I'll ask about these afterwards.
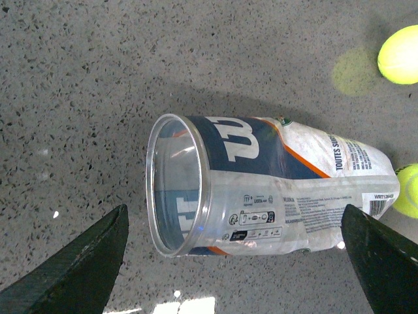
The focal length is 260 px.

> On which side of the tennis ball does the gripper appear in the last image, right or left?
Left.
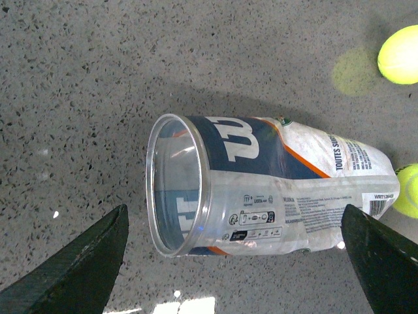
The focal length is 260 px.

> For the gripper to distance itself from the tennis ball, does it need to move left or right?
Left.
